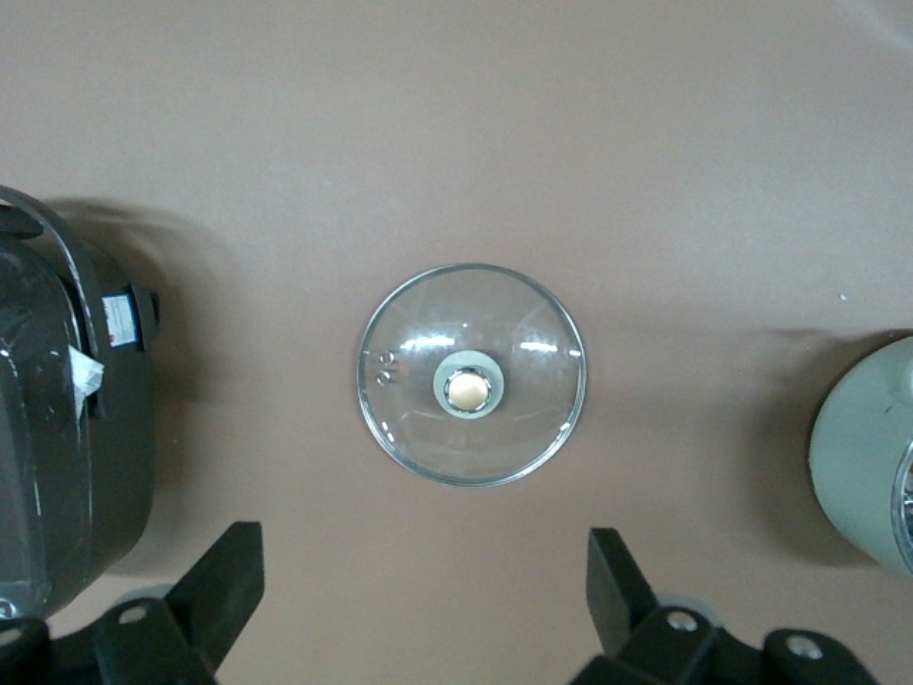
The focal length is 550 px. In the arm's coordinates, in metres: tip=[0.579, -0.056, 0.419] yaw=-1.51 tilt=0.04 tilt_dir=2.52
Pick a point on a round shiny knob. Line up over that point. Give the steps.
Round shiny knob: pixel (467, 391)
Where the gripper would land: (460, 367)
Offset right in the image ≈ 0.006 m
Offset up in the image ≈ -0.021 m
Image right, in the arm's axes = (cos(yaw), sin(yaw)) = (cos(-1.51), sin(-1.51)) = (0.061, -0.998)
Image up, in the arm's axes = (-sin(yaw), cos(yaw)) = (0.998, 0.061)
Move = offset right × image right + offset up × image up = 0.006 × (0.061, -0.998) + (-0.021) × (0.998, 0.061) = (-0.021, -0.007) m
Target = tip + move = (0.579, -0.056) + (-0.021, -0.007) = (0.558, -0.063) m
Distance to move = √((-0.021)² + (-0.007)²) = 0.022 m
Lined up to begin with (within 0.02 m)? 0.022 ≥ 0.02, so no
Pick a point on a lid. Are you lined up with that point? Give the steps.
Lid: pixel (474, 363)
Where the gripper would land: (460, 367)
Offset right in the image ≈ 0.013 m
Offset up in the image ≈ 0.001 m
Image right, in the arm's axes = (cos(yaw), sin(yaw)) = (cos(-1.51), sin(-1.51)) = (0.061, -0.998)
Image up, in the arm's axes = (-sin(yaw), cos(yaw)) = (0.998, 0.061)
Move = offset right × image right + offset up × image up = 0.013 × (0.061, -0.998) + 0.001 × (0.998, 0.061) = (0.002, -0.013) m
Target = tip + move = (0.579, -0.056) + (0.002, -0.013) = (0.581, -0.069) m
Distance to move = √(0.002² + (-0.013)²) = 0.013 m
Lined up (within 0.02 m)? 0.013 < 0.02, so yes
